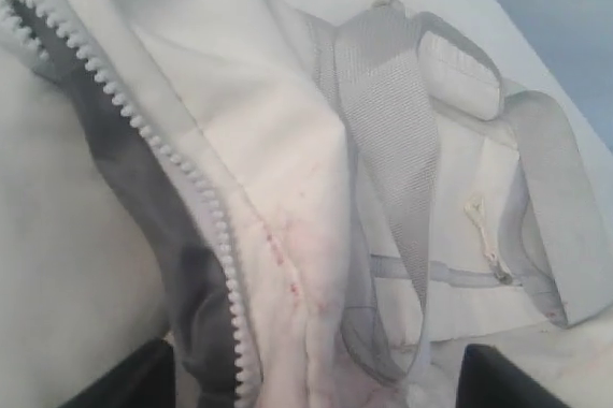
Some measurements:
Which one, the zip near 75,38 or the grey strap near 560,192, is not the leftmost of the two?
the grey strap
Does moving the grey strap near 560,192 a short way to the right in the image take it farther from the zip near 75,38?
yes
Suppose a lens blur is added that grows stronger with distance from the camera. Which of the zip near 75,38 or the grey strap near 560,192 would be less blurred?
the zip
